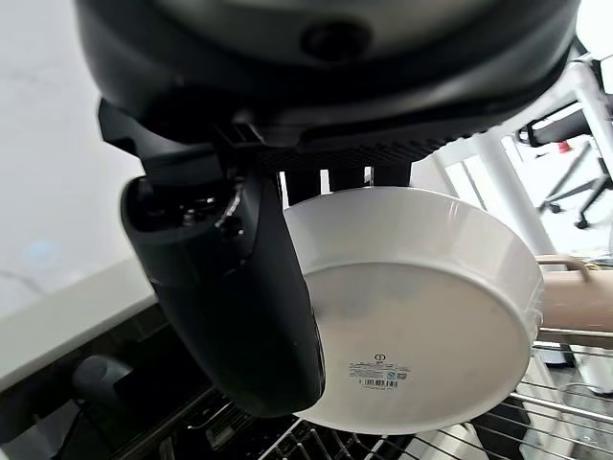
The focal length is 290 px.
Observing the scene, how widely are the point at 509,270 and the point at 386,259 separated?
0.163 ft

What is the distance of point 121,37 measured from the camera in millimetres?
42

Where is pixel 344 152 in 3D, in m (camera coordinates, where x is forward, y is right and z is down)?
(0.074, 0.010, -0.022)

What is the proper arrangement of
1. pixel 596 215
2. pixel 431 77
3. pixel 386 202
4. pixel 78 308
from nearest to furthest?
pixel 431 77
pixel 386 202
pixel 78 308
pixel 596 215

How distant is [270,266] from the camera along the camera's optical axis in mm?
61

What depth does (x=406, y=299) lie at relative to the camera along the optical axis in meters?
0.10

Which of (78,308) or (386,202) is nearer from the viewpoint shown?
(386,202)

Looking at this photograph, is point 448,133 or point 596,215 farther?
point 596,215

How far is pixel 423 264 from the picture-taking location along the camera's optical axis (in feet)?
0.30

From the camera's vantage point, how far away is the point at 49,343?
21.1 centimetres

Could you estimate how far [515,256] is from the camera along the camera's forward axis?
106mm

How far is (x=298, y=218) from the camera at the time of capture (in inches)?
4.00

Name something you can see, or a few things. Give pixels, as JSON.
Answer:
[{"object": "handle", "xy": [573, 262]}, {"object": "white dish", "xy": [421, 306]}]

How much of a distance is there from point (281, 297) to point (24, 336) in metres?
0.25

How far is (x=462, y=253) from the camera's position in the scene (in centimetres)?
9.6

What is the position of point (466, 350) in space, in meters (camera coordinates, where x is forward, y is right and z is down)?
(0.116, 0.065, 0.044)

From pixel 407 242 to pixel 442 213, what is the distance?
1.7cm

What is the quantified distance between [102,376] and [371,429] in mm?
213
